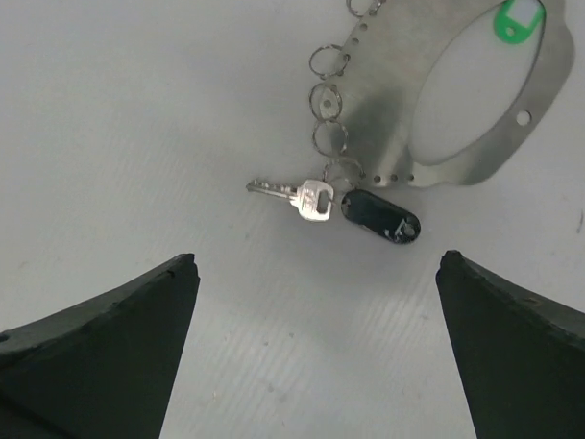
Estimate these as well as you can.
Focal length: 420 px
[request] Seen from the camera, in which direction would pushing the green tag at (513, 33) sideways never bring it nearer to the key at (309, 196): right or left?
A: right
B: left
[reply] A
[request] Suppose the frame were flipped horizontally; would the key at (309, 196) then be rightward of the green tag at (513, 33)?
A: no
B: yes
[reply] B
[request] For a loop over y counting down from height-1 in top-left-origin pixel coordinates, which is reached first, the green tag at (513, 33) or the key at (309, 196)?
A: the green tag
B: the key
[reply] B
